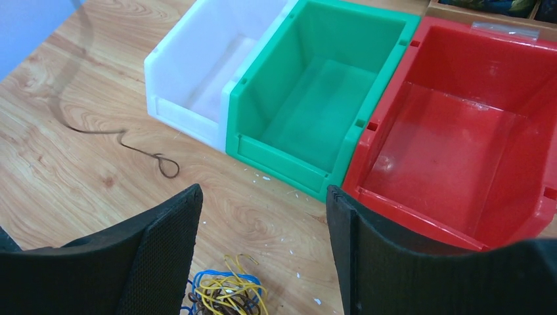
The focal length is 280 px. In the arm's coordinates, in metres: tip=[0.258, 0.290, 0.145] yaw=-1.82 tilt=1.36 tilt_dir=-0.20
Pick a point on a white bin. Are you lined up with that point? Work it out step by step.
White bin: pixel (198, 62)
Going straight down, the gripper lands at: (299, 241)
Error right in the picture ≈ -0.117 m
Error up in the picture ≈ 0.218 m
Picture right, in the arm's axes = (cos(yaw), sin(yaw)) = (cos(-1.82), sin(-1.82)) = (-0.247, -0.969)
Picture up, in the arm's axes = (-sin(yaw), cos(yaw)) = (0.969, -0.247)
Move = error right × picture right + error up × picture up = -0.117 × (-0.247, -0.969) + 0.218 × (0.969, -0.247) = (0.240, 0.060) m
New position = tip + move = (0.258, 0.290) + (0.240, 0.060) = (0.498, 0.350) m
Length of the move = √(0.240² + 0.060²) = 0.247 m
Lined up (within 0.02 m)? 0.247 ≥ 0.02, so no
